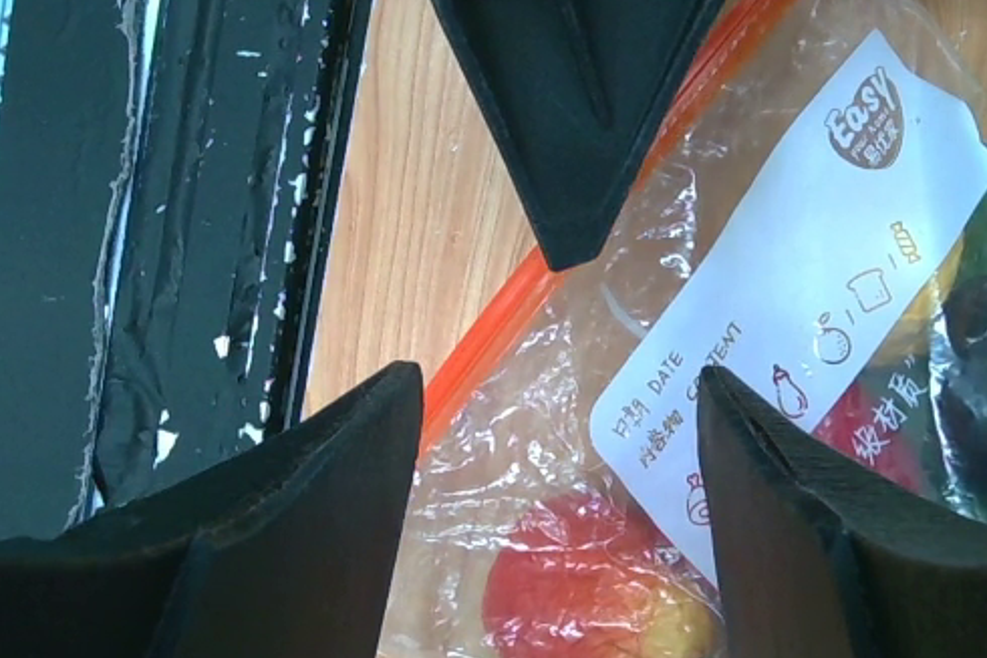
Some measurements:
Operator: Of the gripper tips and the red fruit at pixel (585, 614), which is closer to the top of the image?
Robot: The gripper tips are nearer the top of the image than the red fruit at pixel (585, 614).
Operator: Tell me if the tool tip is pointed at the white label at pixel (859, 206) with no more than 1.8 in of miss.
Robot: no
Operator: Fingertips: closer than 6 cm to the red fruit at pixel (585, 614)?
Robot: no
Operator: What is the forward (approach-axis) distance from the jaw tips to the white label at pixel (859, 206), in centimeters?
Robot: 6.1 cm along the approach axis.
